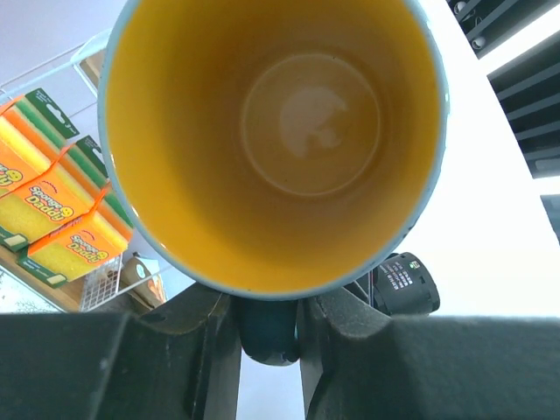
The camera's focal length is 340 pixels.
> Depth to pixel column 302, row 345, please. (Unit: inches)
Around 3.9 inches
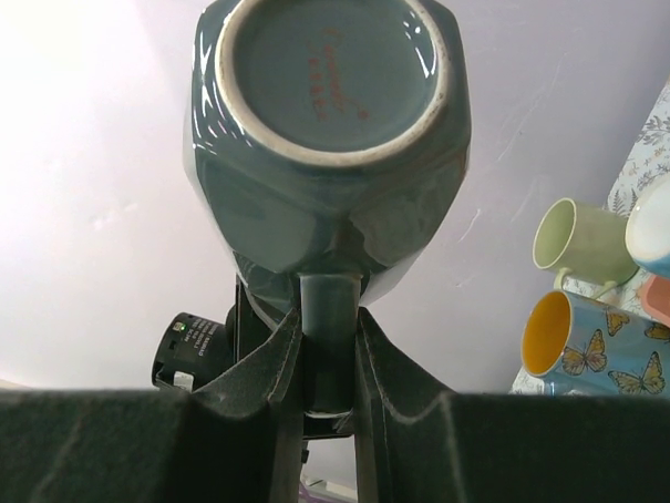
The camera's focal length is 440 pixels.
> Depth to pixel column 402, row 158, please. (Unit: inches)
Around 3.2 inches
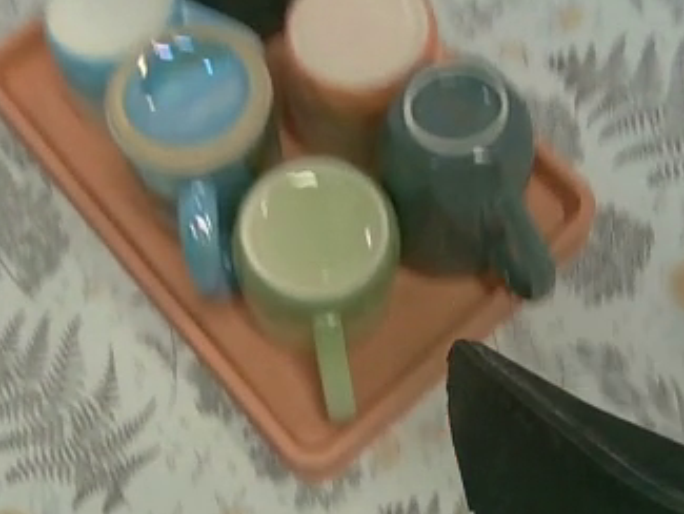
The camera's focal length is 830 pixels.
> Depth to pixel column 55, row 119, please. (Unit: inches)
Around 20.7 inches
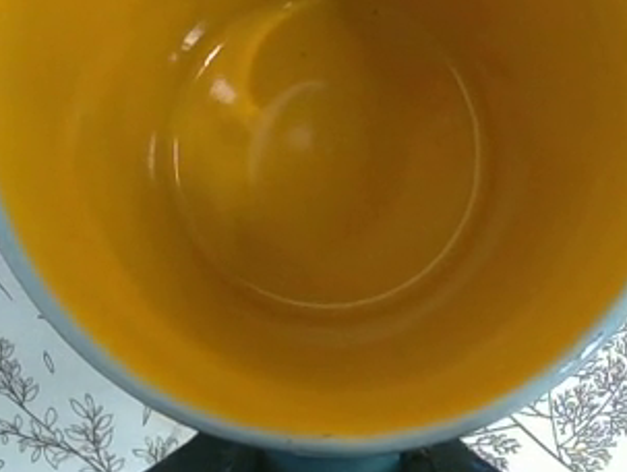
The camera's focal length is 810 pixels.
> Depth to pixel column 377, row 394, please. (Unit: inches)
Around 4.1 inches
